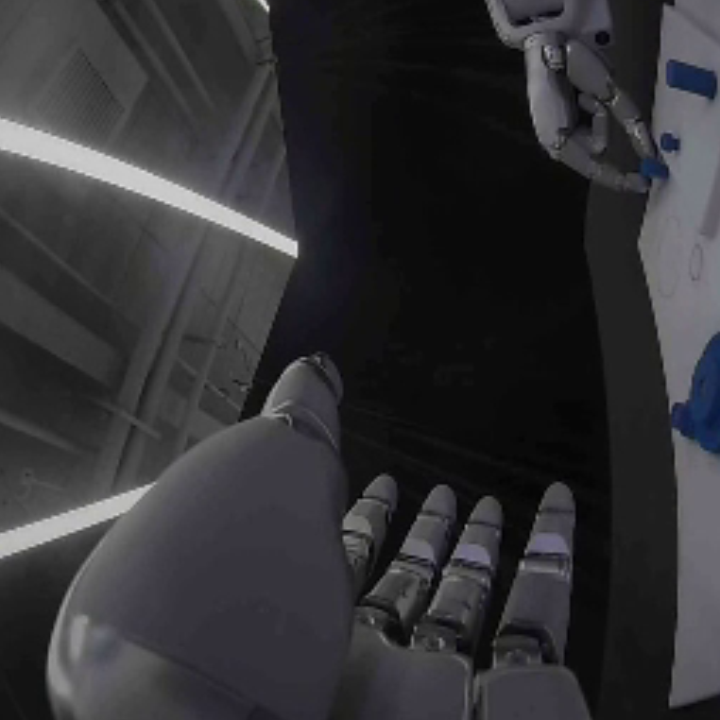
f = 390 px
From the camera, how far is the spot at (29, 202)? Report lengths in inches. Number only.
63.2

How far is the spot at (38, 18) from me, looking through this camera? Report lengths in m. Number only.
1.458

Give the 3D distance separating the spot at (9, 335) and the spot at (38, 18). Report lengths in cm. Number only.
165.7

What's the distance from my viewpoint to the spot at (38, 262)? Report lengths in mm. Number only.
1700

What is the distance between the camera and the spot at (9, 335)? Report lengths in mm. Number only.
1610

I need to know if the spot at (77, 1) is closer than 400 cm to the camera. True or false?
true

